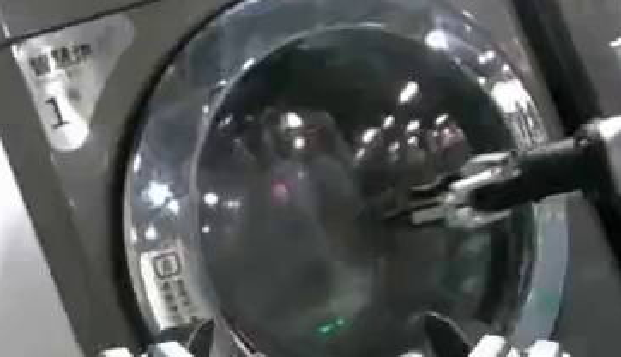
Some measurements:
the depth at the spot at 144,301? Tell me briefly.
The spot at 144,301 has a depth from the camera of 56.1 centimeters.
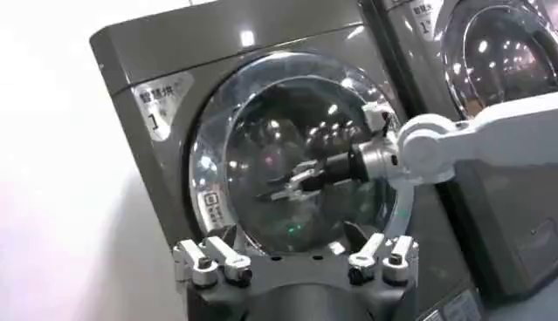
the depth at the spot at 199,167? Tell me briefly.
The spot at 199,167 has a depth from the camera of 57.0 centimeters.
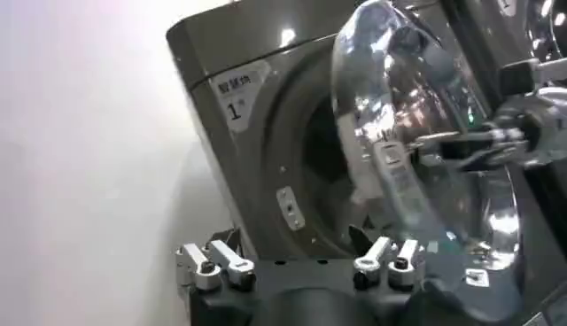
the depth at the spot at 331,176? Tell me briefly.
The spot at 331,176 has a depth from the camera of 62.8 centimeters.
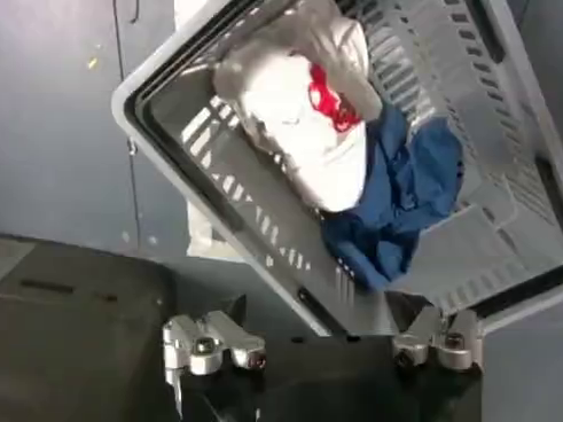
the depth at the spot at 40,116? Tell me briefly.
The spot at 40,116 has a depth from the camera of 39.3 centimeters.
